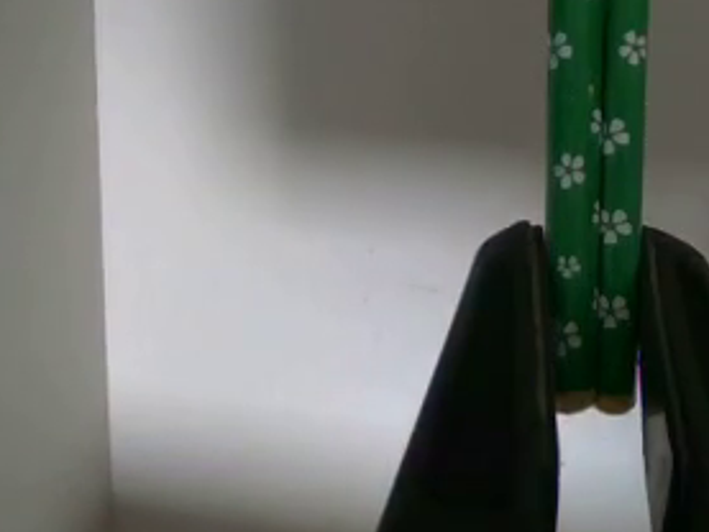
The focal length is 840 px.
what depth is the spot at [285, 282] at
=> 17.4 centimetres.
From this vantage point, how far off is the spot at [323, 208]?
=> 16.7 centimetres.
I want to know how far the spot at [387, 223] is from the spot at [116, 269].
=> 5.6 centimetres.
What is the direct line distance between the spot at [323, 208] and the spot at [285, 282]?
=> 1.8 centimetres.
